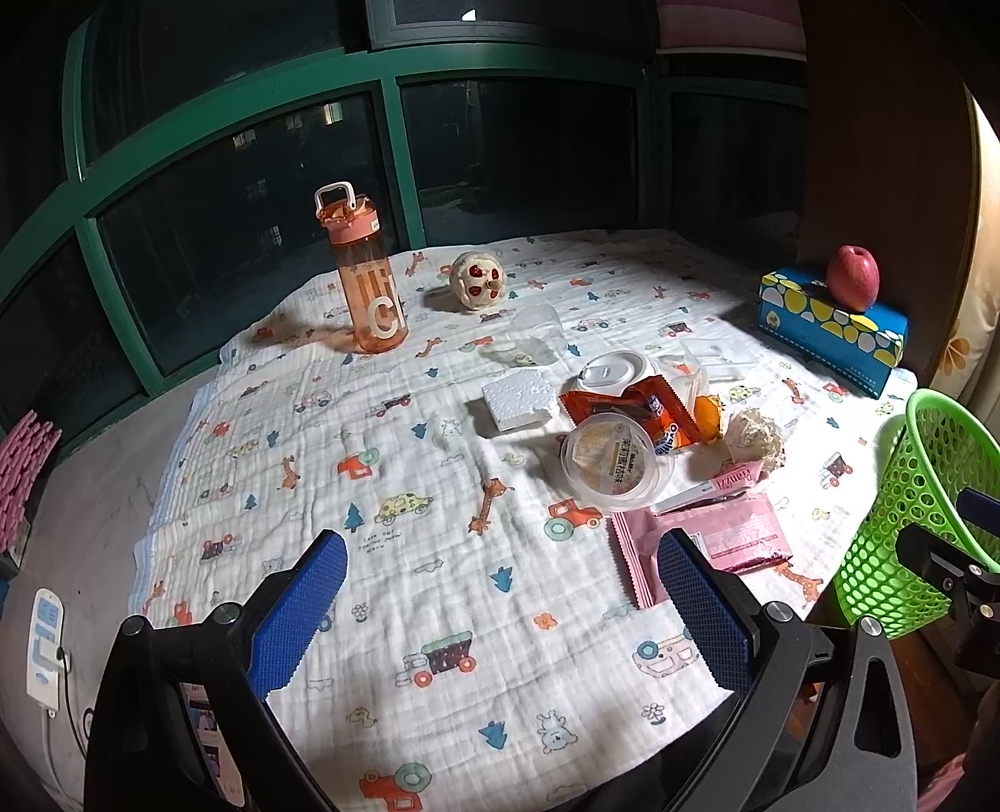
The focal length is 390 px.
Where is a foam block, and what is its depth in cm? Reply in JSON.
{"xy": [522, 398], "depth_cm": 35.9}
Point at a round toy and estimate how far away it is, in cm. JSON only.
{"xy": [477, 280], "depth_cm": 52.8}
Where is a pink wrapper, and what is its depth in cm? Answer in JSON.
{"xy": [737, 534], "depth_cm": 22.4}
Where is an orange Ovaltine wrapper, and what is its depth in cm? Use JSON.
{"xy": [647, 401], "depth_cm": 26.2}
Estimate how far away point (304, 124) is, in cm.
44.9
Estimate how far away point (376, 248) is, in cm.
43.7
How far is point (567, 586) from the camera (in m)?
0.242
